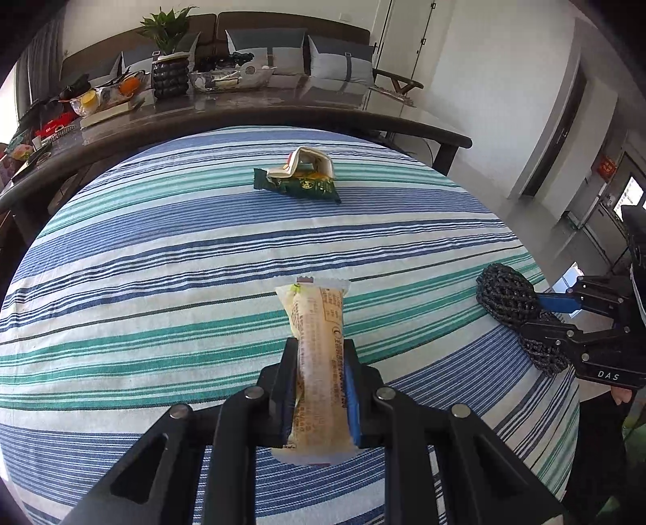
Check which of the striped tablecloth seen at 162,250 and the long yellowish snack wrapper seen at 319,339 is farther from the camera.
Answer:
striped tablecloth
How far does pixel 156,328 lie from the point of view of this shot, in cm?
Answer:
12.7
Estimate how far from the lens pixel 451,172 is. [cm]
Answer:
166.3
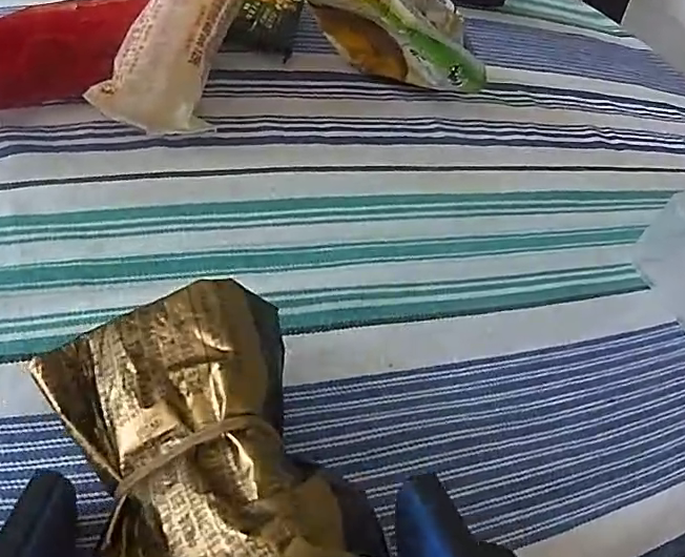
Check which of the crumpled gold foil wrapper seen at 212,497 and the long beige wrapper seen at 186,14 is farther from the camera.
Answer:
long beige wrapper
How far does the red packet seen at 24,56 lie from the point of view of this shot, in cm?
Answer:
17.3
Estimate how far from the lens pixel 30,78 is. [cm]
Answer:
17.7
